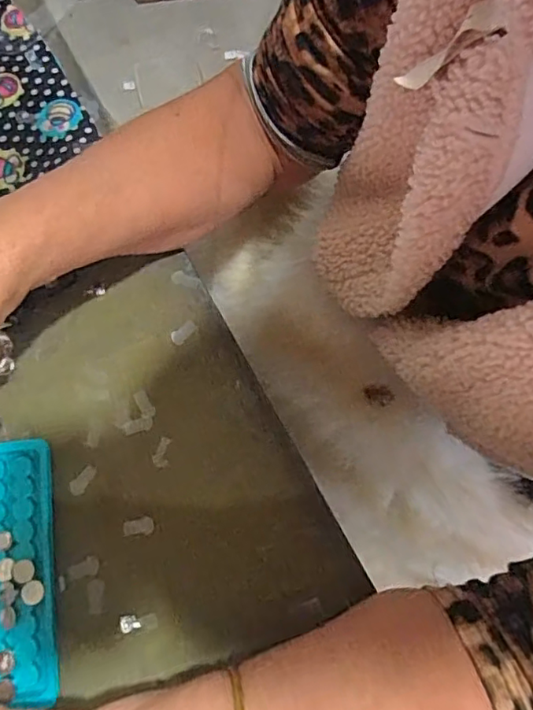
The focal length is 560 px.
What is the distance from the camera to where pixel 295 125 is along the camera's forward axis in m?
0.336

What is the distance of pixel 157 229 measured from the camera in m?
0.316

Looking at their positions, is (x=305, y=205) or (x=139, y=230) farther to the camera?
(x=305, y=205)

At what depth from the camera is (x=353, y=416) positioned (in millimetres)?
417

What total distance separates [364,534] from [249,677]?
204 mm

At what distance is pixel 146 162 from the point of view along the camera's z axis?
305 mm

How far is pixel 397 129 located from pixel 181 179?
0.123m

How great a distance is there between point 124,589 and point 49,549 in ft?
0.155

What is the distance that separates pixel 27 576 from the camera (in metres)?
0.307

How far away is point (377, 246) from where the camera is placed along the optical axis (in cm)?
33.1

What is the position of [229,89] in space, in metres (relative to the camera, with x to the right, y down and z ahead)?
(-0.024, -0.174, 0.341)

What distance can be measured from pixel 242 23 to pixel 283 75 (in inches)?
42.56

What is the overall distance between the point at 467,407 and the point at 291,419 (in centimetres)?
16.9

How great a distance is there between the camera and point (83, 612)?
0.319m

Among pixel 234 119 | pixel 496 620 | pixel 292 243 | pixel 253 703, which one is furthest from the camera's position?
pixel 292 243

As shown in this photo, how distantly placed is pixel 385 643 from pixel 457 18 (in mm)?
278

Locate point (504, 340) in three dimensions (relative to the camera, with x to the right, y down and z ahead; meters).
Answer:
(0.101, -0.008, 0.251)

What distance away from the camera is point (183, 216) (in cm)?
32.3

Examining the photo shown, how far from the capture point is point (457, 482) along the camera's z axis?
41.4cm

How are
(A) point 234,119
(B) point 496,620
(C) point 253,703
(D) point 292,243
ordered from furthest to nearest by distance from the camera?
(D) point 292,243 > (A) point 234,119 > (B) point 496,620 > (C) point 253,703

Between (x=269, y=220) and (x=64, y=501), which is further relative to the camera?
(x=269, y=220)

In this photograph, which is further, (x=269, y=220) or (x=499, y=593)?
(x=269, y=220)

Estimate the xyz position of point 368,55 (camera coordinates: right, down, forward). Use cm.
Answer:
(5.3, -15.6, 27.6)
